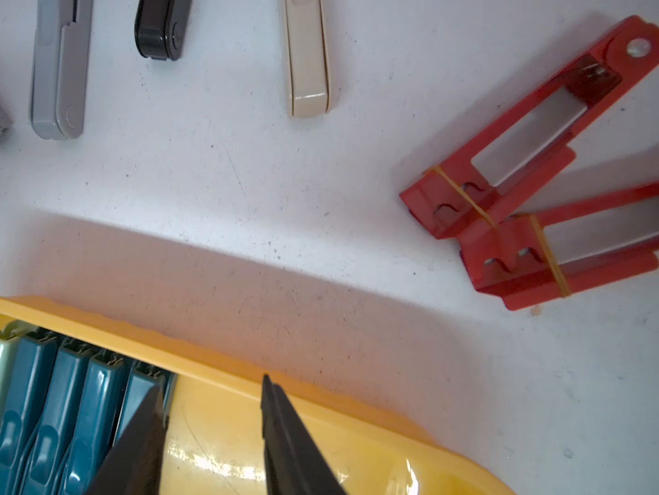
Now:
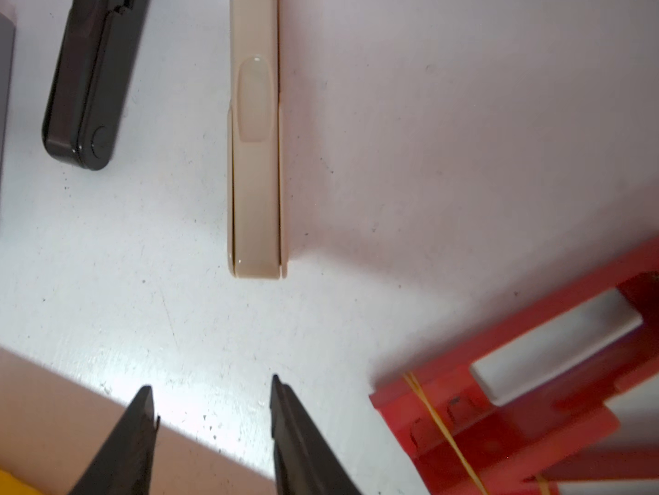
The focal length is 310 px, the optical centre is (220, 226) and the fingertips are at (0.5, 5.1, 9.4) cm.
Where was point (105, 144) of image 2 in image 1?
[179, 38]
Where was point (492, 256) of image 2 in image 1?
[477, 83]
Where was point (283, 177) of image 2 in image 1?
[325, 30]
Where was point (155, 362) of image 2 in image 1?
[225, 208]
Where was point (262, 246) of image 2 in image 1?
[314, 80]
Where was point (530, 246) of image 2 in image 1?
[503, 71]
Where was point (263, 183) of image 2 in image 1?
[311, 34]
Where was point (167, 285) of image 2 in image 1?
[232, 146]
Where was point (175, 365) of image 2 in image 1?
[242, 207]
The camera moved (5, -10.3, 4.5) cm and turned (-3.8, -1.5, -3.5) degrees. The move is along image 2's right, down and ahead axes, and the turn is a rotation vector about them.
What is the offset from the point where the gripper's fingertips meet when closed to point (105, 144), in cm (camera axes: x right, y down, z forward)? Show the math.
In image 1: (179, 38)
Lens distortion: small, but non-square pixels can throw off triangulation
Depth by eye ≈ 17.8 cm
Right of the camera ≈ -6.6 cm
Down from the camera ≈ -4.4 cm
Offset = (right, down, depth) − fingertips = (-6.6, -4.4, 17.8) − (0.5, 5.1, 9.4) = (-7.1, -9.5, 8.4) cm
Between the fingers? no
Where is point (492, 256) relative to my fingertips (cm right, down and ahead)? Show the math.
In image 1: (477, 83)
Lens distortion: small, but non-square pixels can throw off triangulation
Depth by eye ≈ 14.8 cm
Right of the camera = (x − centre x) × depth ÷ focal length = (492 − 220) × 14.8 ÷ 310 = 13.0 cm
Down from the camera = (y − centre y) × depth ÷ focal length = (256 − 226) × 14.8 ÷ 310 = 1.4 cm
Offset = (right, down, depth) − fingertips = (13.0, 1.4, 14.8) − (0.5, 5.1, 9.4) = (12.5, -3.7, 5.4) cm
Between the fingers? no
